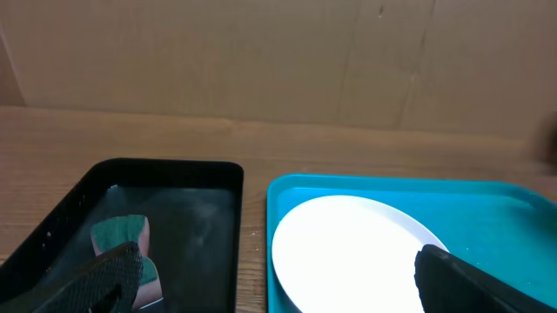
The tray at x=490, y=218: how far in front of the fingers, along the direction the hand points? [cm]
23.6 centimeters
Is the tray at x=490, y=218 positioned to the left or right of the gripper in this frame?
right
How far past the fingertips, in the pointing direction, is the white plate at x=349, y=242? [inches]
6.9 inches
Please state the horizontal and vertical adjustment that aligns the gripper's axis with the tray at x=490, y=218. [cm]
right by 28.7 centimeters / down by 17.2 centimeters
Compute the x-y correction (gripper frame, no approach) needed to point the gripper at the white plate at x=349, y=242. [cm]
right by 7.9 centimeters / down by 15.5 centimeters
